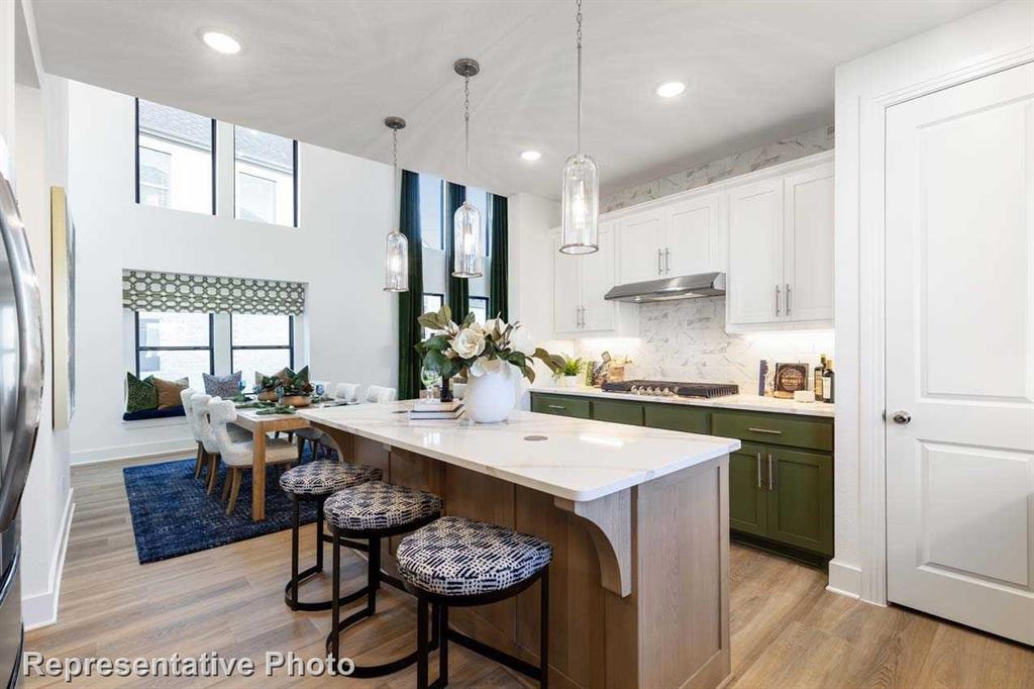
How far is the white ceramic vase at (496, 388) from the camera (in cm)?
211.1
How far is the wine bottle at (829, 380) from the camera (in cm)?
297.5
